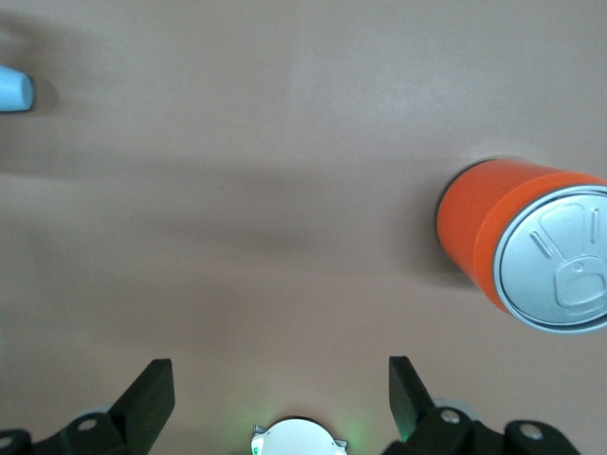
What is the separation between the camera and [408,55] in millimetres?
519

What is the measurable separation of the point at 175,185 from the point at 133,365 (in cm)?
37.9

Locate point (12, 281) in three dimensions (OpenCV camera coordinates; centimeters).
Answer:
(-55.4, 9.9, 68.7)

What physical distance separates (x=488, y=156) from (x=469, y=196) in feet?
0.371

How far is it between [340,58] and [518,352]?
0.568 metres

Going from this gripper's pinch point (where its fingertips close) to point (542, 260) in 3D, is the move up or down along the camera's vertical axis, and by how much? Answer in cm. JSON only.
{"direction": "up", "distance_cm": 2.7}

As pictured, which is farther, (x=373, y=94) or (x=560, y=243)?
(x=373, y=94)

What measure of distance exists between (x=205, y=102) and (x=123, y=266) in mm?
328

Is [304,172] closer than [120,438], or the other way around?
[120,438]

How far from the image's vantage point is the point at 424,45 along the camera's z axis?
0.513 m

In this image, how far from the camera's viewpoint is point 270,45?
53.2 cm

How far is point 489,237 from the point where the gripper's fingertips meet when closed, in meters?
0.321

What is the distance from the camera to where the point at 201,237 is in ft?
2.055

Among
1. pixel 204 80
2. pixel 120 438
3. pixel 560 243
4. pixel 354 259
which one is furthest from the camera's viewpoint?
pixel 354 259

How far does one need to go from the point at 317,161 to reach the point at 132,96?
1.009 ft

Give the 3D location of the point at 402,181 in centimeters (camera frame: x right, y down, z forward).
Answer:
(15.0, -7.4, 56.9)

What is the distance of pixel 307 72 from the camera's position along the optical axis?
21.17 inches

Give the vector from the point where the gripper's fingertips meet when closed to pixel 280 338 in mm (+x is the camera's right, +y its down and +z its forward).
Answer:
(-36, 140, 503)

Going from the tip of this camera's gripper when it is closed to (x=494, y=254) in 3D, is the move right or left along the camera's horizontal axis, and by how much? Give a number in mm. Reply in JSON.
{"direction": "right", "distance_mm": 210}

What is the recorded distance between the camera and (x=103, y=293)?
0.676 metres

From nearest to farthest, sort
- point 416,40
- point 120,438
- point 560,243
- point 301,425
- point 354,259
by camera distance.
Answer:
point 120,438 < point 560,243 < point 416,40 < point 354,259 < point 301,425

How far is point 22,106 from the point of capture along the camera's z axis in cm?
56.1

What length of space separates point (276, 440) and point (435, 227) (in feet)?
1.602

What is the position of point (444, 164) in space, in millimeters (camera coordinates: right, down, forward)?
(210, -98, 556)

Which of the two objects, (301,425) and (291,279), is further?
(301,425)

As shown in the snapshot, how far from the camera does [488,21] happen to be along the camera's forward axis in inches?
19.58

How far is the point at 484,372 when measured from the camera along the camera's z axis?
645 millimetres
